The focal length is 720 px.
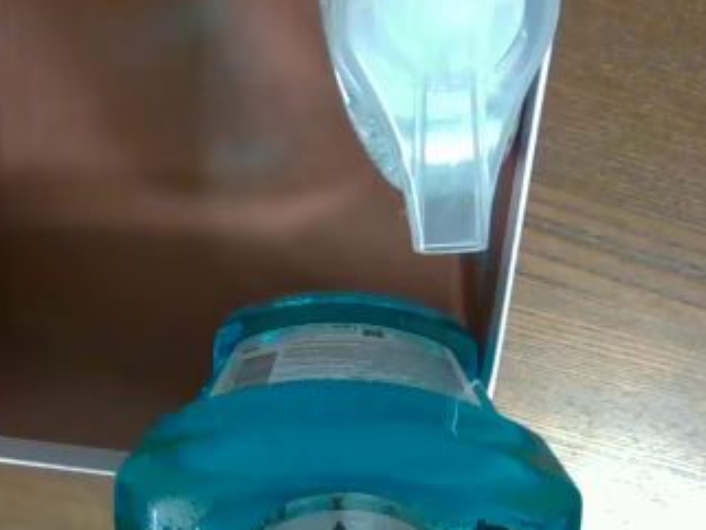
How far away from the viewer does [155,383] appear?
12.23 inches

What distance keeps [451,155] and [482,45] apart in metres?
0.02

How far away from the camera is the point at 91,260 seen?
0.30 meters

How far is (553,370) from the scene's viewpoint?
308 millimetres

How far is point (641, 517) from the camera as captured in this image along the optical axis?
32.6 centimetres

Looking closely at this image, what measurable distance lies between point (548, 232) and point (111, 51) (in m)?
0.19

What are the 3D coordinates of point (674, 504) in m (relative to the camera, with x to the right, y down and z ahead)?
(0.145, 0.109, 0.324)

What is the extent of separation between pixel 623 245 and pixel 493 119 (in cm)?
15.4

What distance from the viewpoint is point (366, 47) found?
0.15 metres

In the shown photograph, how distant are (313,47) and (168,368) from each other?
0.486ft

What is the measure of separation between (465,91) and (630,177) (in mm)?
154

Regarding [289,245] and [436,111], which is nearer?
[436,111]

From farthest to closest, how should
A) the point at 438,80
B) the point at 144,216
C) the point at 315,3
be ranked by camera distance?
1. the point at 144,216
2. the point at 315,3
3. the point at 438,80

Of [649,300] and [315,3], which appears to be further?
[649,300]

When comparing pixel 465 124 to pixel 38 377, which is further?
pixel 38 377

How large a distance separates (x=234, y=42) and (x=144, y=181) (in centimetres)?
6.6

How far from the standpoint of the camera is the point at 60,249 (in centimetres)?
29.8

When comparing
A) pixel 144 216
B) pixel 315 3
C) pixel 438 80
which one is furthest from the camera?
pixel 144 216

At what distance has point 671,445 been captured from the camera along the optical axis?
316mm

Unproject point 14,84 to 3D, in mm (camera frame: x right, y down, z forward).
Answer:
(-135, -72, 282)

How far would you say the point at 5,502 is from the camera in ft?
1.09

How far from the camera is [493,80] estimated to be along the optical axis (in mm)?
159

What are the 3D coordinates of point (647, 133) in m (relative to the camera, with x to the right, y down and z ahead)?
(0.112, -0.050, 0.283)
